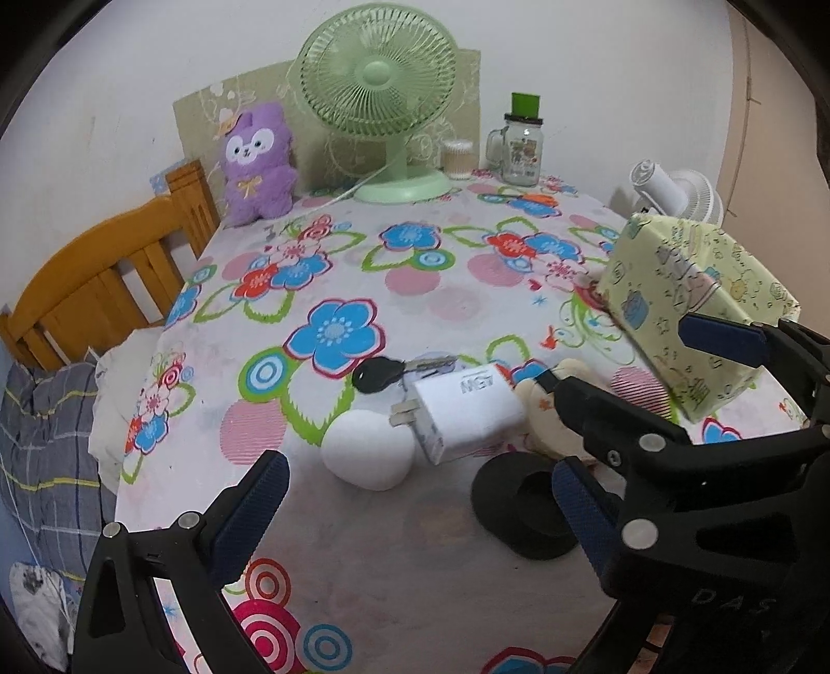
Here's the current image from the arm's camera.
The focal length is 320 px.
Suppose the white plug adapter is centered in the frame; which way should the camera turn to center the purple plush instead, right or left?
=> Left.
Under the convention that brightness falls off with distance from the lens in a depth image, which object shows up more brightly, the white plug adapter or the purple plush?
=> The white plug adapter.
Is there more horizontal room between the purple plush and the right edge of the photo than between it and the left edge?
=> Yes.
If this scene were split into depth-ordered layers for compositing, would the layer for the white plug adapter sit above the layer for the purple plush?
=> Yes.
